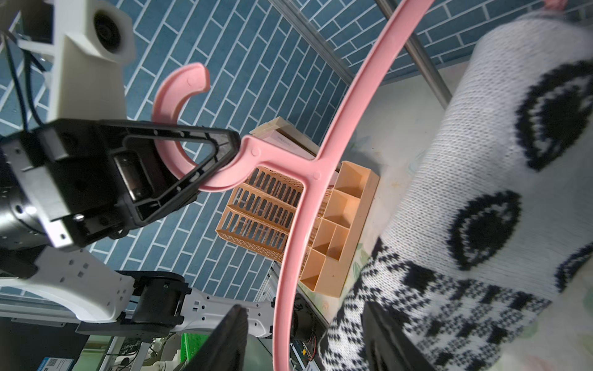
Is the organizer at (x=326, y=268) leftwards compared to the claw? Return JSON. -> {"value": false}
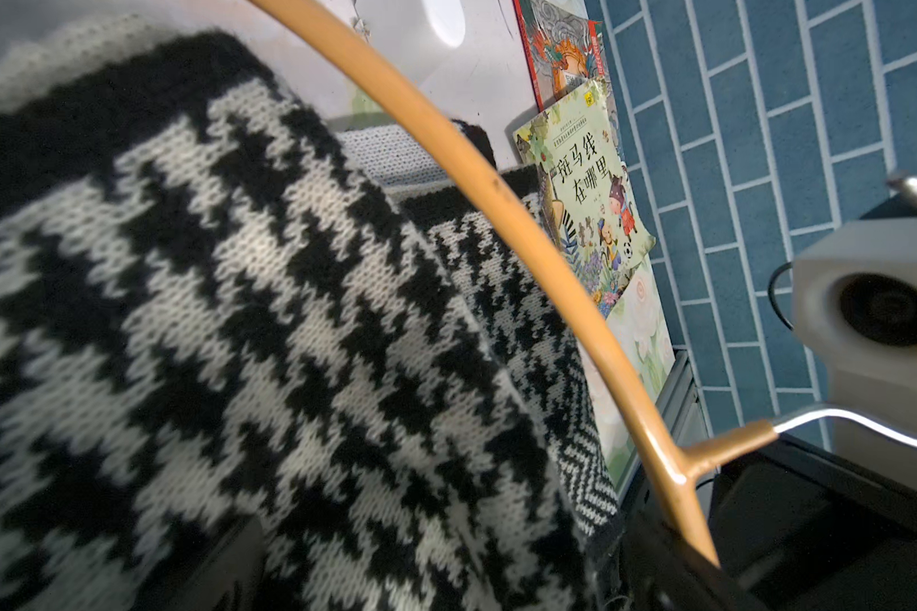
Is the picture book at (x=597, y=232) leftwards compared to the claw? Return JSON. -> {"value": false}
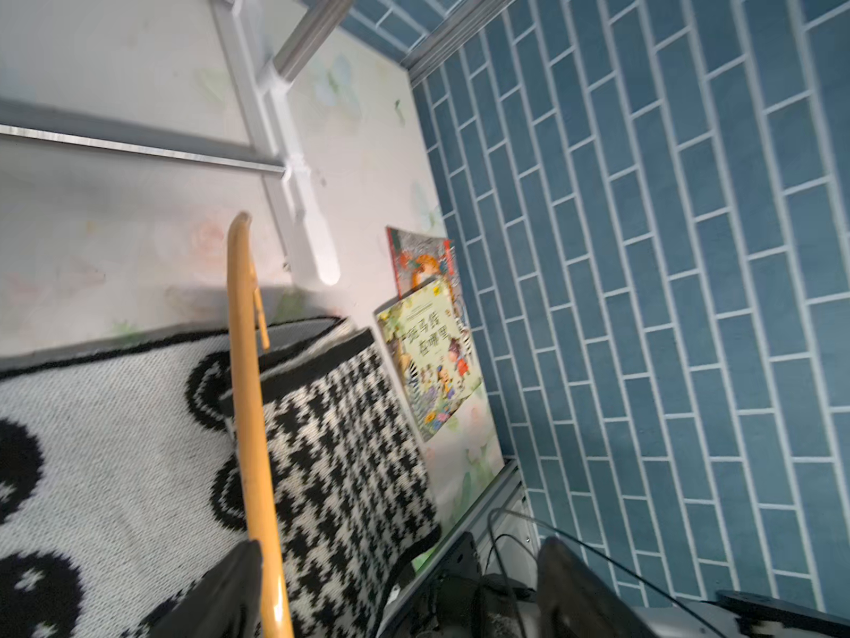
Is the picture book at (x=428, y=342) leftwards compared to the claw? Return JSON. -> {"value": false}
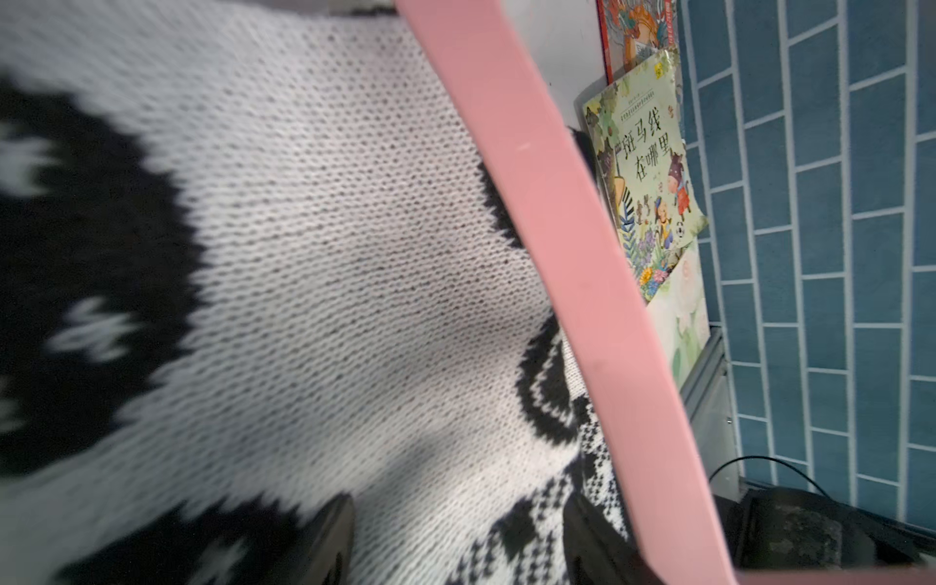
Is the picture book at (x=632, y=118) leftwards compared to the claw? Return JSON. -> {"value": false}
